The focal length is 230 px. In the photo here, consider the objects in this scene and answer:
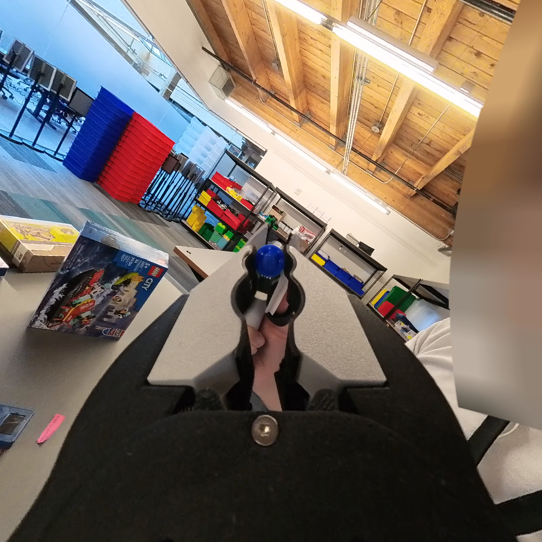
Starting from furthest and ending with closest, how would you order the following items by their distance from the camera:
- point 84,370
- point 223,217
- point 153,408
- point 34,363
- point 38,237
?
point 223,217 > point 38,237 > point 84,370 > point 34,363 > point 153,408

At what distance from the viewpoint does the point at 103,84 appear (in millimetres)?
3597

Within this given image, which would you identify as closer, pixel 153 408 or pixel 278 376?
pixel 153 408

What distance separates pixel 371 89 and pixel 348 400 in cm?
416.0

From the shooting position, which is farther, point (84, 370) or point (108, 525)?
point (84, 370)

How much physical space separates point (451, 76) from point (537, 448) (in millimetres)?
3339

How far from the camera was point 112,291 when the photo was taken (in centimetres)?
56.4

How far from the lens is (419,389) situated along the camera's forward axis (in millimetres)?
61

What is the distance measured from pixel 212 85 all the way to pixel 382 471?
20.956ft

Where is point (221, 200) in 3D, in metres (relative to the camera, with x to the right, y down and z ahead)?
(-1.033, -1.471, 4.828)

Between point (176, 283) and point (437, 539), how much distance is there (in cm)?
288.6

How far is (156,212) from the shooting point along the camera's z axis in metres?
4.483

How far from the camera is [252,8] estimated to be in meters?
3.292

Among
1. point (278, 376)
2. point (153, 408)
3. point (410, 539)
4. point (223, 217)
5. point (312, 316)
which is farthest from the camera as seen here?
point (223, 217)

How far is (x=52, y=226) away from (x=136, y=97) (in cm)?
475.4

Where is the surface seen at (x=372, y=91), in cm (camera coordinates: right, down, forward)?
(138.2, -244.4, 310.5)

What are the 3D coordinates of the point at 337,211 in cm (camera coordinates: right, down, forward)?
(138.5, -123.1, 476.5)

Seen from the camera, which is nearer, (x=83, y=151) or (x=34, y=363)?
(x=34, y=363)

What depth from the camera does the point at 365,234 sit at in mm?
4654

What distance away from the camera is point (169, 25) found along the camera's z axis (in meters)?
3.736

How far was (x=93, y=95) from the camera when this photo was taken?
359.1 cm

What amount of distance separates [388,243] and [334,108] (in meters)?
2.598

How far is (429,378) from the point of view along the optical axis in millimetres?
64
